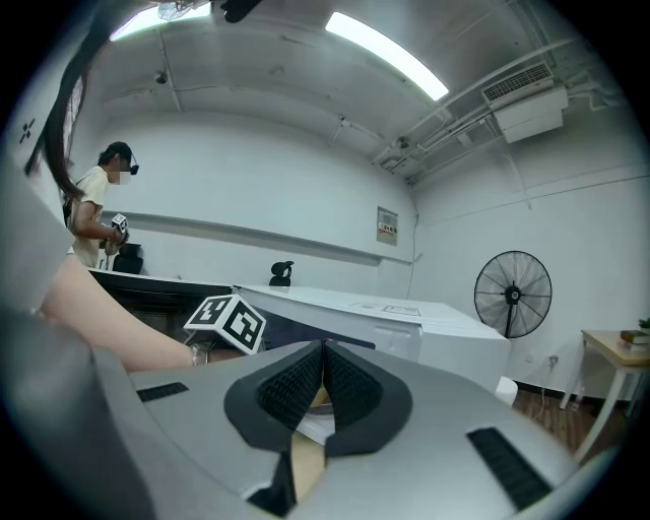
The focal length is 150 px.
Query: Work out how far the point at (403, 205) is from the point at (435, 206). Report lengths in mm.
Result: approx. 536 millimeters
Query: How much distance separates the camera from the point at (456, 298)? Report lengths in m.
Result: approx. 1.716 meters
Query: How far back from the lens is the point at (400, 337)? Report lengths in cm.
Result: approx. 13.3 centimeters
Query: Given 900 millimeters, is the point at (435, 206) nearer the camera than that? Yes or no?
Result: no
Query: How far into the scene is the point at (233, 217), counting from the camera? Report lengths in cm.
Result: approx. 145.0 centimeters
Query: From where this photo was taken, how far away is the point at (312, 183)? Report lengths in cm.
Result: approx. 180.1 centimeters
